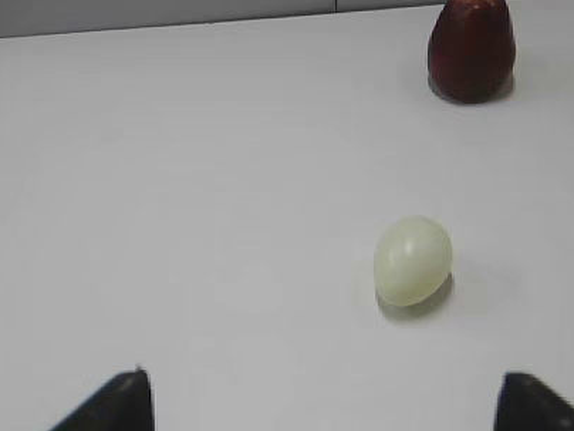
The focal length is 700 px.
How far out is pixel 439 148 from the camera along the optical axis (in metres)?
0.518

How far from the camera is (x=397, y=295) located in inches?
15.41

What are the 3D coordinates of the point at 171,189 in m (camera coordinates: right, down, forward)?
(-0.084, -0.018, 0.511)

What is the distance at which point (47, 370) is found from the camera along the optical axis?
1.340ft

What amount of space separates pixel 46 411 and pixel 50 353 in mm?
39

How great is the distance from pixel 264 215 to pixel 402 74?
0.193m

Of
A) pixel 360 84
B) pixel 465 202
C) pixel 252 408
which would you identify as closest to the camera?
pixel 252 408

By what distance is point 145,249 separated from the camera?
47.1cm

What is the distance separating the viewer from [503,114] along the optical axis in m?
0.539

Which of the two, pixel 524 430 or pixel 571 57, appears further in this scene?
pixel 571 57

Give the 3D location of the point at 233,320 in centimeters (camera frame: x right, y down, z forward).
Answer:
(-3.2, 6.4, 42.2)

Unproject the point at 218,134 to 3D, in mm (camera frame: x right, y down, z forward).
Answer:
(-54, -63, 551)

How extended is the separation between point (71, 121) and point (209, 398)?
0.294 meters

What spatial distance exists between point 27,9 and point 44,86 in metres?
0.090

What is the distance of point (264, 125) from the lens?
1.820ft

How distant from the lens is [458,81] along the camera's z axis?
533mm

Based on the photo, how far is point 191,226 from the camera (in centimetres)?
48.2

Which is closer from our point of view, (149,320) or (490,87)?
(149,320)

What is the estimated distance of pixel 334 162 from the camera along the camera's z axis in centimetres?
51.6

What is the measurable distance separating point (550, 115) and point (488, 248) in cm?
15.0

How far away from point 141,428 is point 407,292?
292 mm

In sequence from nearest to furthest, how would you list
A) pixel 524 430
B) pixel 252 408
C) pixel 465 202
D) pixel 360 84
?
pixel 524 430 < pixel 252 408 < pixel 465 202 < pixel 360 84
